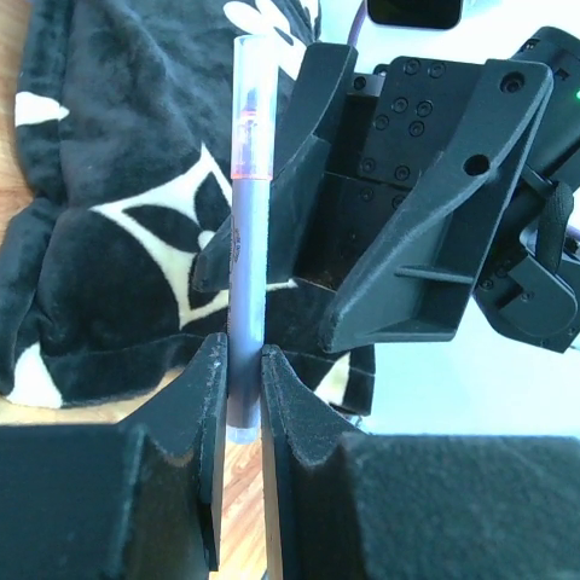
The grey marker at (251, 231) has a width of 10 millimeters.
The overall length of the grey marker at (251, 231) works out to 117 millimeters.
